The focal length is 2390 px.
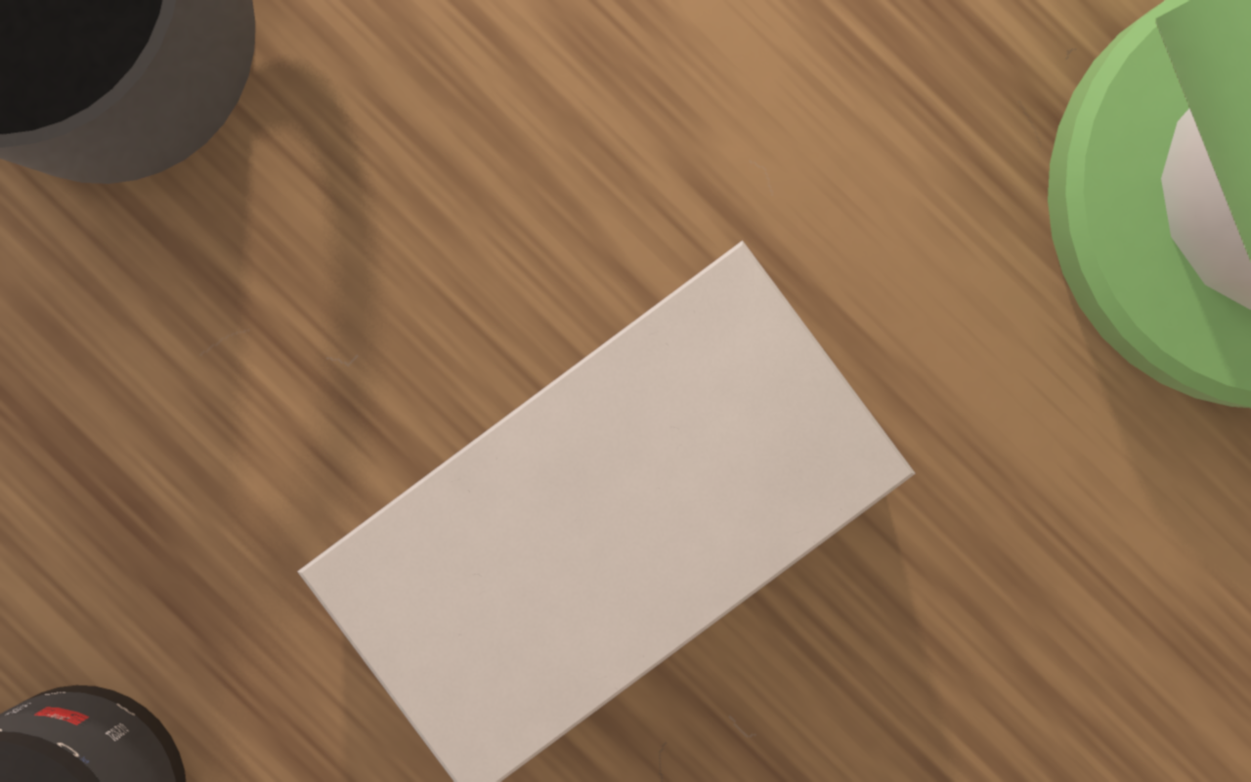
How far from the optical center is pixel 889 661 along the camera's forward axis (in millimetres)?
672

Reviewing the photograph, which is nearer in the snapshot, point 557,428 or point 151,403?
point 557,428

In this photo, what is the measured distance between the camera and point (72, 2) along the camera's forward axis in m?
0.666

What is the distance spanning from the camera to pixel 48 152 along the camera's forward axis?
0.579 metres

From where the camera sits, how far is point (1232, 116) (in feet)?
1.676

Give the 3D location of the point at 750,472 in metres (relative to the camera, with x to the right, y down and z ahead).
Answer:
(0.030, 0.020, 0.580)

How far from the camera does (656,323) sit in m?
0.580

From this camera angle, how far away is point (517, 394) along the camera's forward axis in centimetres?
67.1

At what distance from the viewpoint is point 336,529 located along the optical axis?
67.2 centimetres

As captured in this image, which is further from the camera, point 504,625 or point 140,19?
point 140,19

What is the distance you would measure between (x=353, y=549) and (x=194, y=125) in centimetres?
13.5

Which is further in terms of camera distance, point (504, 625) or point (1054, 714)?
point (1054, 714)

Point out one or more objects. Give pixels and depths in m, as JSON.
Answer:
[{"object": "box", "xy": [607, 521], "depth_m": 0.581}]

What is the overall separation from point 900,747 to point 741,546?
0.121 m

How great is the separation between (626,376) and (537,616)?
2.45 inches

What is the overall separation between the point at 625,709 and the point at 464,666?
102mm

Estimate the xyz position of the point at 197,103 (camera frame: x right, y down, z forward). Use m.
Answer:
(-0.112, -0.075, 0.626)

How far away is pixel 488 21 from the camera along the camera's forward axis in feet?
2.198
